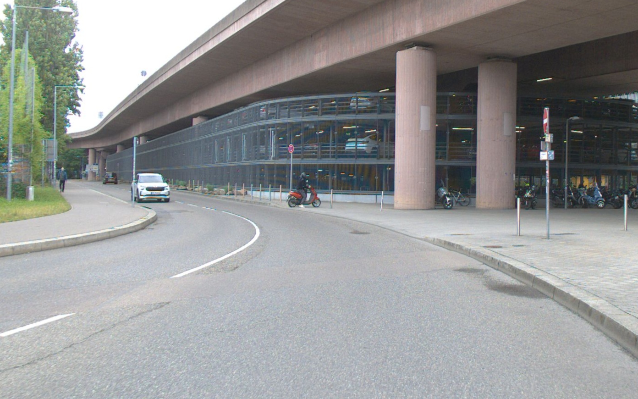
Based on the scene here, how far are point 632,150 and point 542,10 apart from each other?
23.1 meters

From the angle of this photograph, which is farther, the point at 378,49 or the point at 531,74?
the point at 531,74

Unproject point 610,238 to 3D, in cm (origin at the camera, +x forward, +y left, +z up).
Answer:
(1667, -671, -86)

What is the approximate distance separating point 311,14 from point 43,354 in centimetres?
3699

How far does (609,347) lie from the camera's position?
22.1ft

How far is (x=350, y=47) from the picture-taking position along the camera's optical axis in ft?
135

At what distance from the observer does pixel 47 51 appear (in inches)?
2947

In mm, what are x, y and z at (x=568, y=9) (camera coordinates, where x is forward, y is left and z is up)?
(27390, -9473, 6891)

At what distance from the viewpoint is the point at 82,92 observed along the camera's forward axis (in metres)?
62.4

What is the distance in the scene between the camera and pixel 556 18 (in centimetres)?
2889

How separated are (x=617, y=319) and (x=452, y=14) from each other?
84.3 ft

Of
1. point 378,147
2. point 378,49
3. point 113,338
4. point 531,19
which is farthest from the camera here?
point 378,147

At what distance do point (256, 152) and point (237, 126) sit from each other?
20.4 ft

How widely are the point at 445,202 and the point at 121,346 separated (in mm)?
30865

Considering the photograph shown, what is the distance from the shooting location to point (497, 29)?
31227mm

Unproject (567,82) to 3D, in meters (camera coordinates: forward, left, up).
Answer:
(47.01, -16.15, 7.23)

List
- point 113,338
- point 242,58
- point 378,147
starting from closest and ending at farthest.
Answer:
1. point 113,338
2. point 378,147
3. point 242,58

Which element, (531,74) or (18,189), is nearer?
(18,189)

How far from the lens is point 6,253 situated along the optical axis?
1377 centimetres

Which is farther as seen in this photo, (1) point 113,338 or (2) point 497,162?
(2) point 497,162

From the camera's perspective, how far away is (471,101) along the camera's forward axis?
141 ft

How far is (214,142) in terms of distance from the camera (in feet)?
218

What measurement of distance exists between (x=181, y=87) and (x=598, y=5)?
55720 mm
